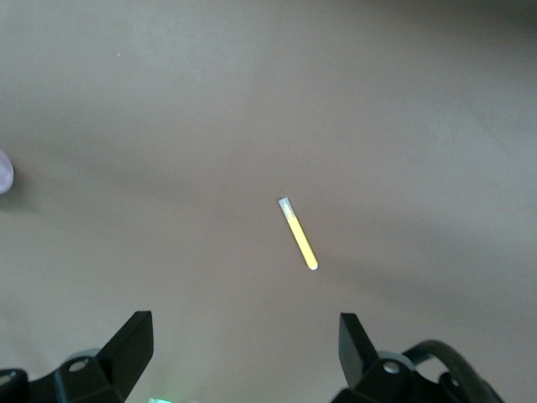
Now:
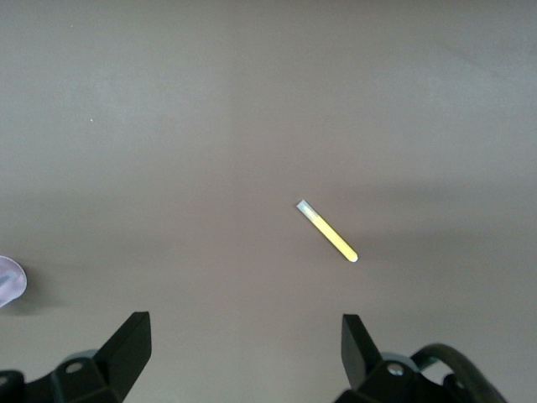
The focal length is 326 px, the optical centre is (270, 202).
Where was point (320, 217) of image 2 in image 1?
[296, 219]
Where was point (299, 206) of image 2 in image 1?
[280, 201]
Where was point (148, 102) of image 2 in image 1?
[176, 56]
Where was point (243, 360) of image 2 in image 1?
[184, 320]
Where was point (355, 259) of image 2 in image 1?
[314, 268]
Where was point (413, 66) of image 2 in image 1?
[430, 111]
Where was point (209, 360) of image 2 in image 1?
[153, 309]
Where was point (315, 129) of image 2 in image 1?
[320, 137]
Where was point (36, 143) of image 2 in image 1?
[61, 58]
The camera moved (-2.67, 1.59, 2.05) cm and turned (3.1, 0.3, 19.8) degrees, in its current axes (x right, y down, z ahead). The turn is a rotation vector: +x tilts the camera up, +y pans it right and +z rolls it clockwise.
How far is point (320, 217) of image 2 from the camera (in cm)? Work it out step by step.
Match in image 1: (296, 219)
Lens distortion: small
Without the rotation = (296, 219) rotated by (-3.1, -0.3, -19.8) degrees = (302, 227)
Parallax in x = 302 - 320 = -18 px
Pixels from centre = 302 - 270 = 32 px
Depth = (focal length * move right - pixels from centre * move ahead) / parallax = (326 * (-2.67) - 32 * 2.05) / (-18) = (-870.42 - 65.6) / (-18) = -936.02 / (-18) = 52.0 cm
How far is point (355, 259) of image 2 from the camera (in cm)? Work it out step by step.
Match in image 1: (314, 268)
Lens distortion: small
Without the rotation = (314, 268) rotated by (-3.1, -0.3, -19.8) degrees = (336, 267)
Parallax in x = 336 - 355 = -19 px
Pixels from centre = 336 - 270 = 66 px
Depth = (focal length * move right - pixels from centre * move ahead) / parallax = (326 * (-2.67) - 66 * 2.05) / (-19) = (-870.42 - 135.3) / (-19) = -1005.72 / (-19) = 52.9 cm
